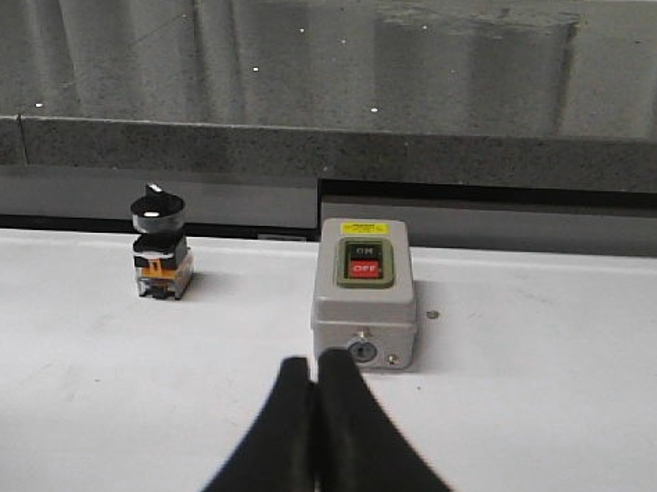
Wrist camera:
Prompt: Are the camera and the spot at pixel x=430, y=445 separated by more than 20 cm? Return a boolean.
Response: true

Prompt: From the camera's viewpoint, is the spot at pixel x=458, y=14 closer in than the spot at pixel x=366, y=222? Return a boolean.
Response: false

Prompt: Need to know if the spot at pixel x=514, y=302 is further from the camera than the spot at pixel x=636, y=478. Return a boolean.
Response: true

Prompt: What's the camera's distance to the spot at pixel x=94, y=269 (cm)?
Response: The z-distance from the camera to the spot at pixel x=94, y=269 is 49.6 cm.

